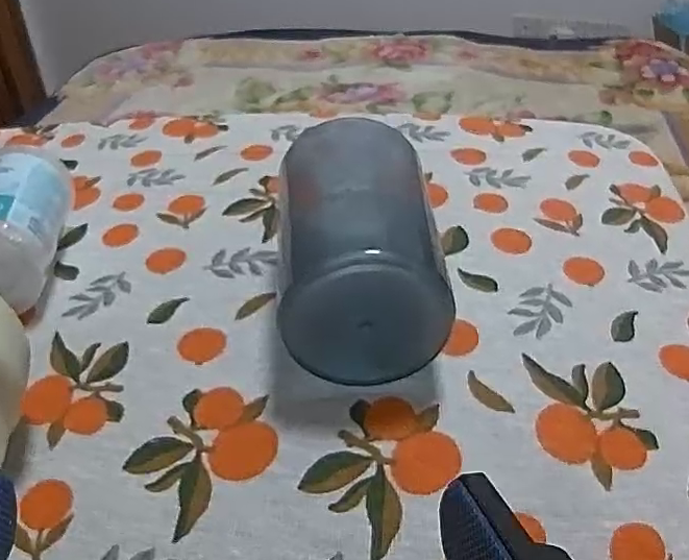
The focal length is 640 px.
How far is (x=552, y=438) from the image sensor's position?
8.71 inches

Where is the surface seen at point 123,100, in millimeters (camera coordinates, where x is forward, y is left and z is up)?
(1151, 415, 350)

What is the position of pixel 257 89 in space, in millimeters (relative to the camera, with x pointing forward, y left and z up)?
(1190, 158, 367)

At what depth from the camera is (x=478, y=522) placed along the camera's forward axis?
0.336 feet

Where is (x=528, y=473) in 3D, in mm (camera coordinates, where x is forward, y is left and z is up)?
(210, -66, -66)

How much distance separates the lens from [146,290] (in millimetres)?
297

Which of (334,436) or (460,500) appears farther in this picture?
(334,436)

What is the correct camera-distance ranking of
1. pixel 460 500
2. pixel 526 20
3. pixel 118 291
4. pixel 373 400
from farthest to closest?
pixel 526 20 > pixel 118 291 > pixel 373 400 > pixel 460 500

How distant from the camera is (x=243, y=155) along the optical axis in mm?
397

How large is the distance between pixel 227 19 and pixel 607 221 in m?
2.10

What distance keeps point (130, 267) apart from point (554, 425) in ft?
0.70

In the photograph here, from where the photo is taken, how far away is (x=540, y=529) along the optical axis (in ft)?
0.63

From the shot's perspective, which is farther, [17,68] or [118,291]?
[17,68]

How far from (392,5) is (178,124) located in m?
1.84

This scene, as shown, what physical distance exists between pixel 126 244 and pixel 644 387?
26.2 centimetres

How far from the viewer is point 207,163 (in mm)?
392

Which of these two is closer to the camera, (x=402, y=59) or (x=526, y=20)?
(x=402, y=59)

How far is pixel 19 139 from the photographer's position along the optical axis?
0.45 meters

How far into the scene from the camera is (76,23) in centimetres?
217.2

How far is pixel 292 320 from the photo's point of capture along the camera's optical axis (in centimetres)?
22.1

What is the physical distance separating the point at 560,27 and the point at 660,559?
2192mm

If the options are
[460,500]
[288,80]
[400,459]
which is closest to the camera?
[460,500]

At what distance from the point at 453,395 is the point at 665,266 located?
0.461ft
